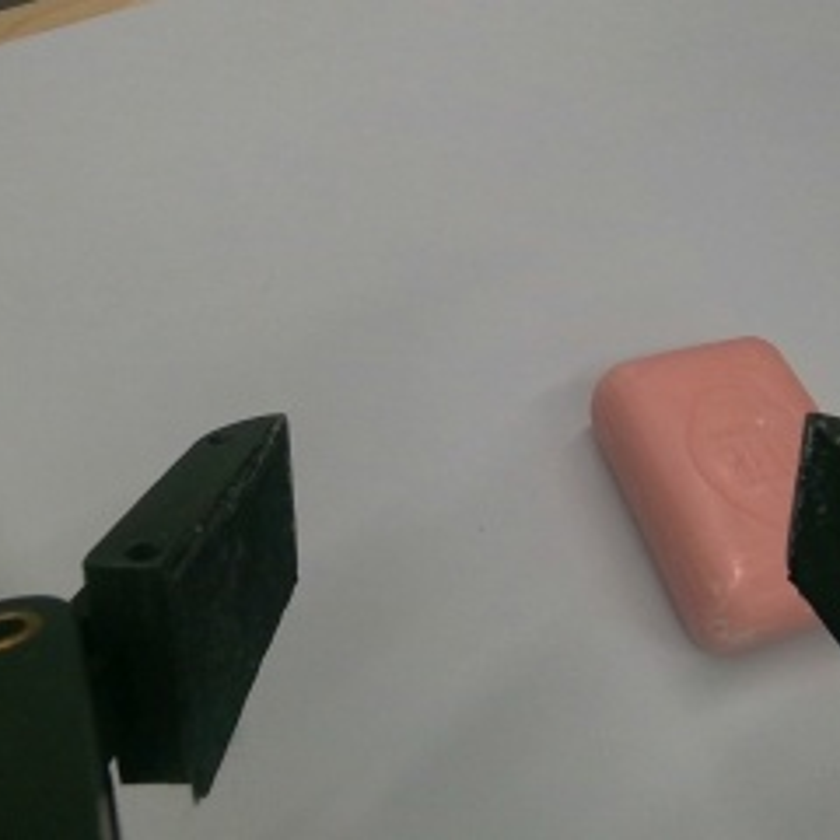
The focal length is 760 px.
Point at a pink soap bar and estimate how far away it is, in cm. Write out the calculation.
Pixel: (701, 411)
Opposite edges: (680, 350), (781, 634)
Apparent span = sqrt((781 - 680)**2 + (634 - 350)**2) = 301 px
Actual span ~ 7.6 cm
Depth = focal length * actual span / apparent span = 760 * 7.6 / 301 = 19.2 cm
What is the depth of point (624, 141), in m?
0.30
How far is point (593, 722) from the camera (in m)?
0.17
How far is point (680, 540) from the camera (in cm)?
17.8
